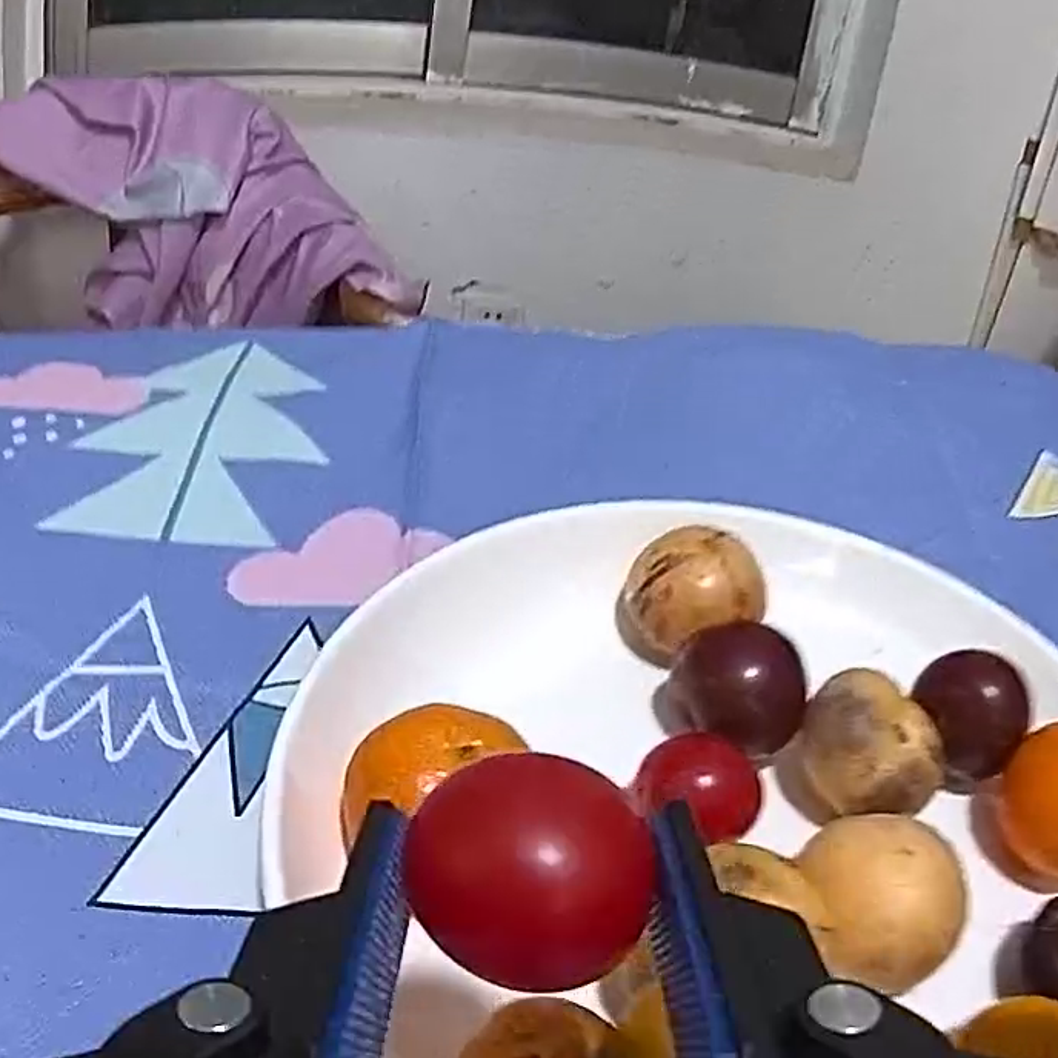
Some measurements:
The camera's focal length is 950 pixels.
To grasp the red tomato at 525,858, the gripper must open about 1.2 inches.
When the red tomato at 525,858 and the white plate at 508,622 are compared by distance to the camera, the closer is the red tomato.
